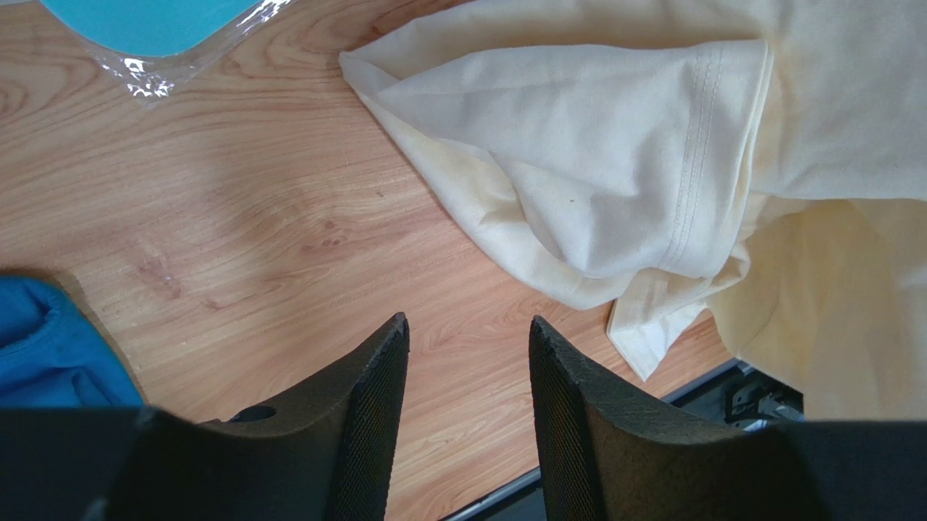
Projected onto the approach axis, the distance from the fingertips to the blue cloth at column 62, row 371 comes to 2.5 centimeters.
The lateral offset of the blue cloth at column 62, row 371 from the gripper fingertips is 20.2 centimeters left.
